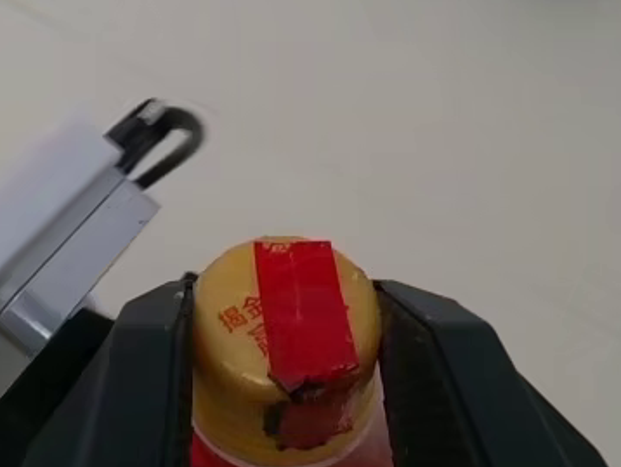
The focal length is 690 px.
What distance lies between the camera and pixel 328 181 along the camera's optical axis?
0.404 metres

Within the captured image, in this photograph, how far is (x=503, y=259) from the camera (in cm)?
36.8

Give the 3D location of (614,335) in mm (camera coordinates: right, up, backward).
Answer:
(139, -47, -337)

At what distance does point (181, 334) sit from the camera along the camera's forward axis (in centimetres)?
7.9

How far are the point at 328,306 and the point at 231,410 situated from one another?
0.062 feet

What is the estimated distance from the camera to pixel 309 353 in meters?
0.086

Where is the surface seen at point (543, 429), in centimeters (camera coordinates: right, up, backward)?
(2.2, -1.9, -7.0)

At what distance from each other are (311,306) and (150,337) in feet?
0.078

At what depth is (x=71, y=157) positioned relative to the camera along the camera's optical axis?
133 millimetres

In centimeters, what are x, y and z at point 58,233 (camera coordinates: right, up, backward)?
(-5.0, 0.0, -13.0)

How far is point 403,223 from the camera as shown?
1.259 ft

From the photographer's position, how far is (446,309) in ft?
0.288

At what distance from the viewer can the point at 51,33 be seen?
515 millimetres

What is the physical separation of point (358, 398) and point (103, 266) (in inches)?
2.54

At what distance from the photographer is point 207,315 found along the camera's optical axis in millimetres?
91
